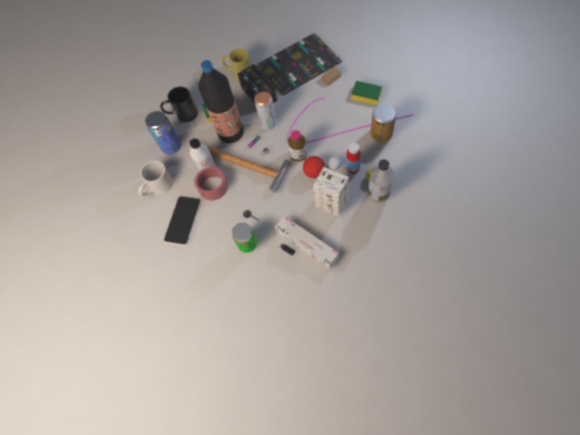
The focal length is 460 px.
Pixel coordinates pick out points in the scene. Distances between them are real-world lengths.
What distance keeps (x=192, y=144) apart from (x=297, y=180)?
1.085 ft

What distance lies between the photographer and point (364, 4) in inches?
68.52

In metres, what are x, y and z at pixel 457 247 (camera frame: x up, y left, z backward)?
(-0.088, -0.483, -1.291)

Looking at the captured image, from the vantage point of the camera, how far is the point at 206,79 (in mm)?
1283

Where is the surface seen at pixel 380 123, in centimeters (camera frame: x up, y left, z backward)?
(28.6, -27.5, -137.9)

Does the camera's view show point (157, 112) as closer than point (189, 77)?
Yes

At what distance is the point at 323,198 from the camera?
131.5 cm

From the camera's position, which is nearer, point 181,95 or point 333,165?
point 333,165

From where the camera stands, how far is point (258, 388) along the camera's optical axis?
1186 millimetres

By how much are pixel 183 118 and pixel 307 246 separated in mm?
629

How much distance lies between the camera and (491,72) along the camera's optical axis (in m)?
1.549

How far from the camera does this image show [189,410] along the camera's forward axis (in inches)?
46.48

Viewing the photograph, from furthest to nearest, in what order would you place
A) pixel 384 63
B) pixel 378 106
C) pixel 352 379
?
pixel 384 63 → pixel 378 106 → pixel 352 379

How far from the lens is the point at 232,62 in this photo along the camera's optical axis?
5.086ft

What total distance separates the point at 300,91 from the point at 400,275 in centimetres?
72.9

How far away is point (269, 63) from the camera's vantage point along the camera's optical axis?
164.0cm

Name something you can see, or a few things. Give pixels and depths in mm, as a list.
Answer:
- bottle [297,146]: 1393 mm
- mug [181,110]: 1514 mm
- can [382,122]: 1372 mm

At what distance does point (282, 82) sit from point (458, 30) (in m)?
0.683
